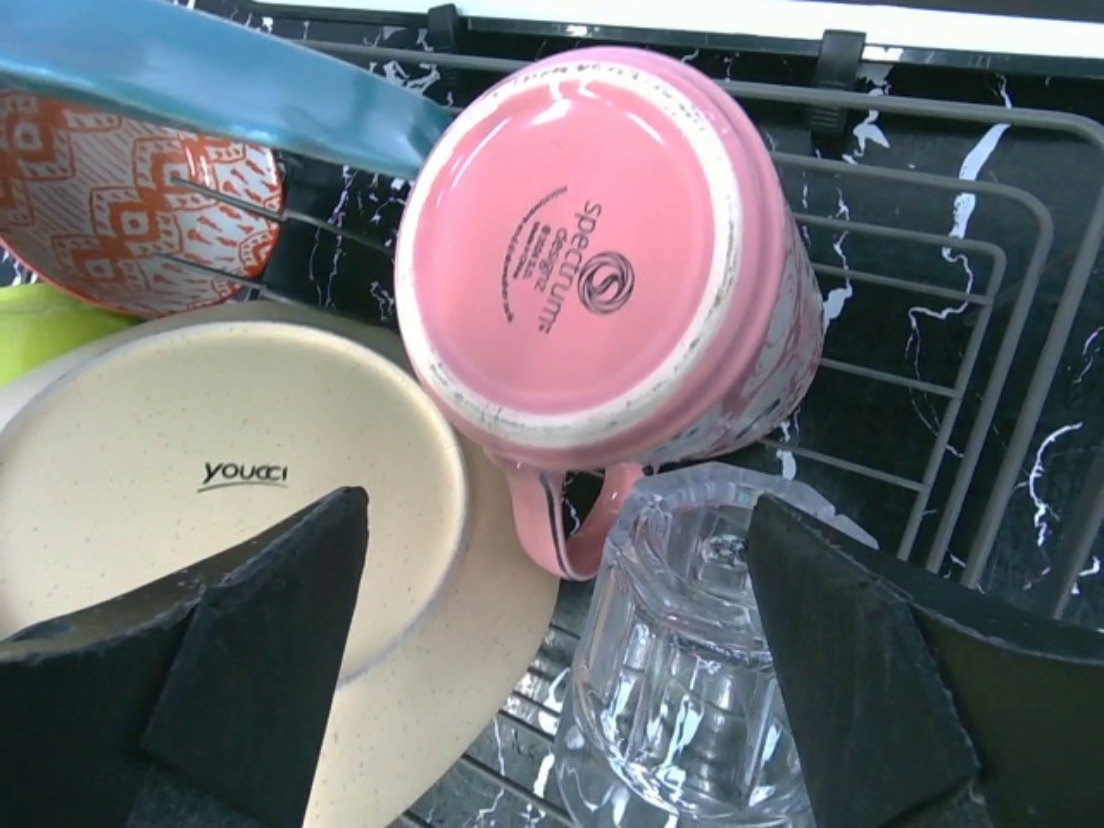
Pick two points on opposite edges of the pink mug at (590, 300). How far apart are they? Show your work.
Real size ≈ 7.8 cm
Edge pixels: (435, 398), (777, 183)
Size in the image = √((777 − 435)² + (398 − 183)²) = 404 px
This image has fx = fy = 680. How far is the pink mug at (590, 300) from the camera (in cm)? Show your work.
Depth = focal length × real size ÷ size in the image = 680 × 7.8 ÷ 404 = 13.1 cm
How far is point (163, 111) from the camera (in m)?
0.128
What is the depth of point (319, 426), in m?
0.217
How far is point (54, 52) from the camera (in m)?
0.122
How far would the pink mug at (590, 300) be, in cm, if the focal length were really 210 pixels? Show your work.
Depth = focal length × real size ÷ size in the image = 210 × 7.8 ÷ 404 = 4.1 cm
